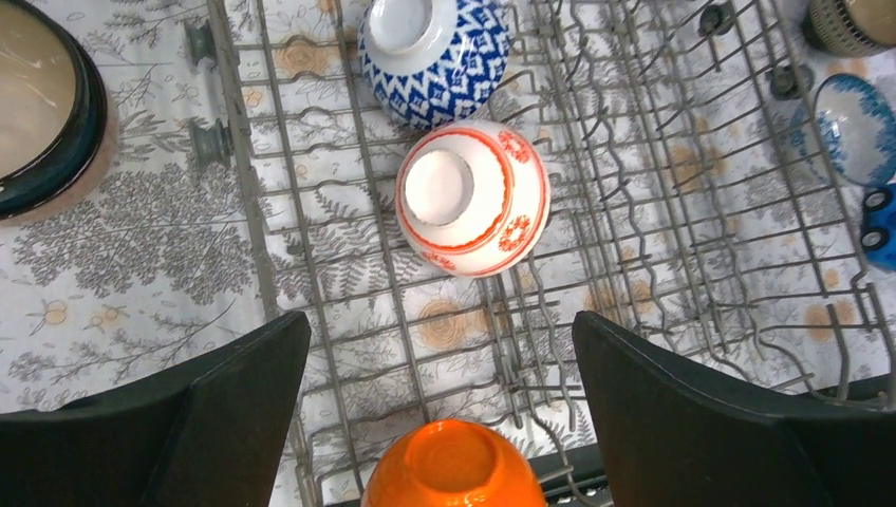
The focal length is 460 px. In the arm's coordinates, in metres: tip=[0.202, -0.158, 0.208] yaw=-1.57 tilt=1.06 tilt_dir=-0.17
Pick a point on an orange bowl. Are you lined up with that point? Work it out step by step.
Orange bowl: at (452, 465)
Where the gripper would land if lowered straight down: (368, 324)
Gap right in the picture ≈ 0.037 m
Gap up in the picture ≈ -0.078 m
Picture right, in the arm's axes = (cos(yaw), sin(yaw)) = (cos(-1.57), sin(-1.57)) = (0.001, -1.000)
Picture up, in the arm's axes = (-sin(yaw), cos(yaw)) = (1.000, 0.001)
Move = gap right × picture right + gap up × picture up = 0.037 × (0.001, -1.000) + (-0.078) × (1.000, 0.001) = (-0.078, -0.037) m
Goal = tip + move = (0.202, -0.158) + (-0.078, -0.037) = (0.124, -0.195) m
Distance to move = √((-0.078)² + (-0.037)²) = 0.086 m
Lined up (within 0.02 m)? 0.086 ≥ 0.02, so no
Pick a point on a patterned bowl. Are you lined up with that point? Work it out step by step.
Patterned bowl: at (433, 42)
Where the gripper would land if lowered straight down: (368, 324)
Gap right in the picture ≈ 0.024 m
Gap up in the picture ≈ 0.178 m
Picture right, in the arm's axes = (cos(yaw), sin(yaw)) = (cos(-1.57), sin(-1.57)) = (0.001, -1.000)
Picture up, in the arm's axes = (-sin(yaw), cos(yaw)) = (1.000, 0.001)
Move = gap right × picture right + gap up × picture up = 0.024 × (0.001, -1.000) + 0.178 × (1.000, 0.001) = (0.178, -0.024) m
Goal = tip + move = (0.202, -0.158) + (0.178, -0.024) = (0.380, -0.182) m
Distance to move = √(0.178² + (-0.024)²) = 0.180 m
Lined up (within 0.02 m)? 0.180 ≥ 0.02, so no
